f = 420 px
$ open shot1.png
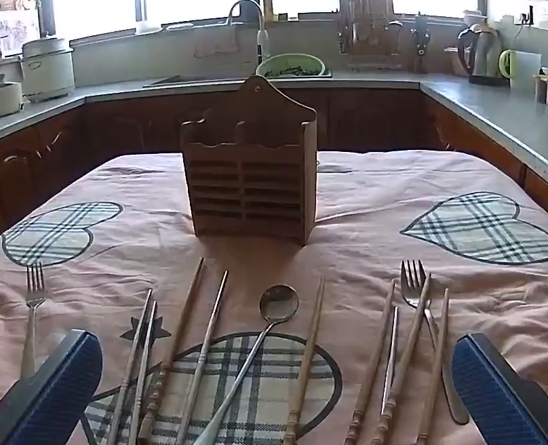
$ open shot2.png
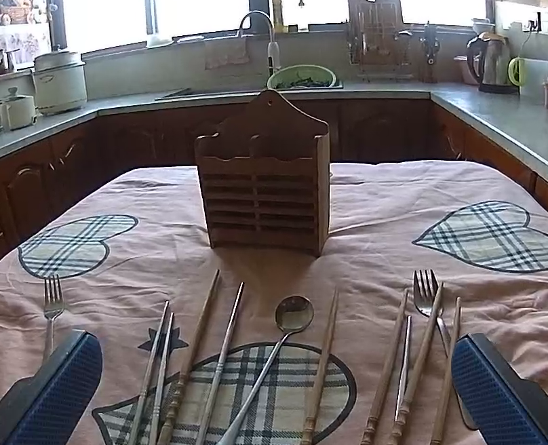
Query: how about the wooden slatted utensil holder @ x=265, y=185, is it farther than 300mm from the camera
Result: yes
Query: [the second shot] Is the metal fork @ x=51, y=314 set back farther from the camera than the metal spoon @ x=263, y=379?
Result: yes
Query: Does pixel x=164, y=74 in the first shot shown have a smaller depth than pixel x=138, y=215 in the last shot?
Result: no
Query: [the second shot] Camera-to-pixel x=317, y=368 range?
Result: 314mm
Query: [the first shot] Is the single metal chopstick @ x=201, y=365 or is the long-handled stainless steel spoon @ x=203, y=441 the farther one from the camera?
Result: the single metal chopstick
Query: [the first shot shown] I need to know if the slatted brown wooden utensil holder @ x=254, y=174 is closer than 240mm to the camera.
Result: no
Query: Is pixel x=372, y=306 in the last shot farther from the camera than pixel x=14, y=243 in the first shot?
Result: no
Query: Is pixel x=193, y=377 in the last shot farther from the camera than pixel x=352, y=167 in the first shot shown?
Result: no
